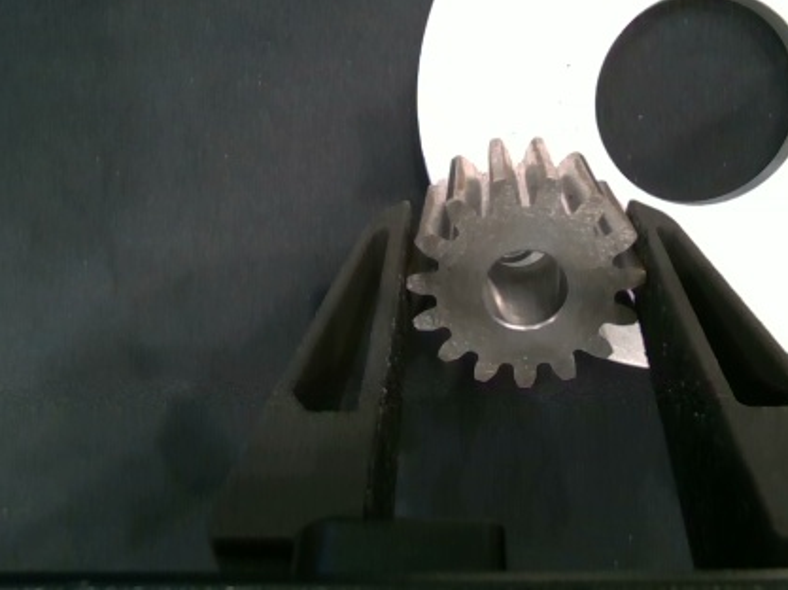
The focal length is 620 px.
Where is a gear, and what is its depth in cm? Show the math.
Position in the image: (524, 227)
Opposite edges: (417, 243), (642, 283)
Size in the image = sqrt((642 - 417)**2 + (283 - 243)**2) = 229 px
Physical size ~ 3.9 cm
Depth = focal length * physical size / size in the image = 620 * 3.9 / 229 = 10.6 cm
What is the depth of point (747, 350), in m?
0.086
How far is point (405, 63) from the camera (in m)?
0.158
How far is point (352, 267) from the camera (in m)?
0.100
